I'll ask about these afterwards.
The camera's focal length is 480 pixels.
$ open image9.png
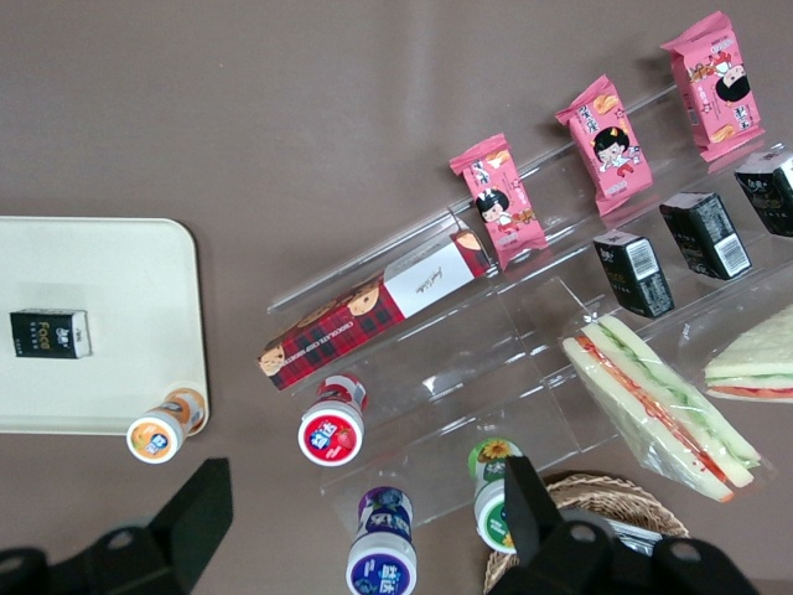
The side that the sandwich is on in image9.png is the right.
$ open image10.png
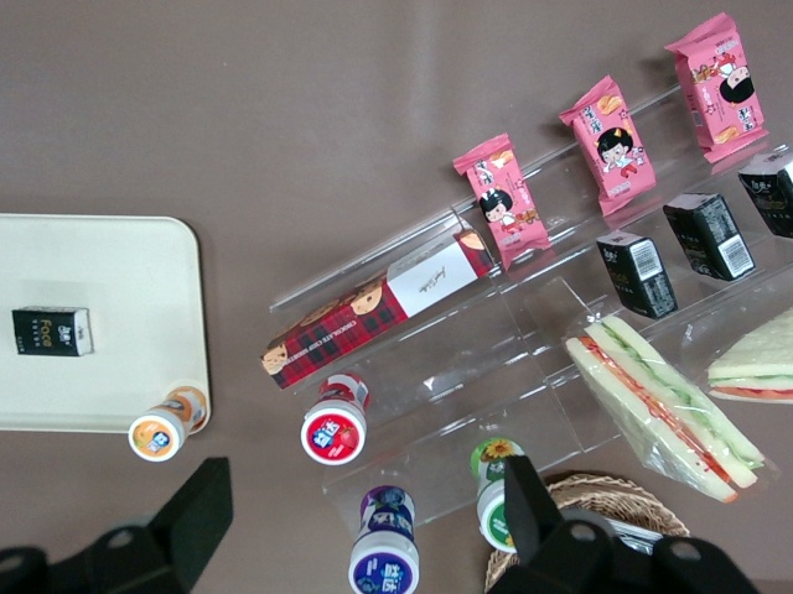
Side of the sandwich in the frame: right.
